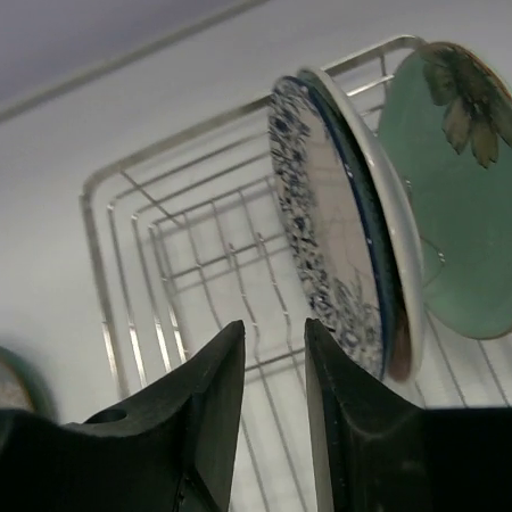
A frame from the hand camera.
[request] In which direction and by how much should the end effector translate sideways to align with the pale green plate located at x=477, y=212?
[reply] 12.3 cm right
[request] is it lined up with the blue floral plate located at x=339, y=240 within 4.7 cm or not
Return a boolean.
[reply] False
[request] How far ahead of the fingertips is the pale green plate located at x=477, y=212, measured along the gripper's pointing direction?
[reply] 12.7 cm
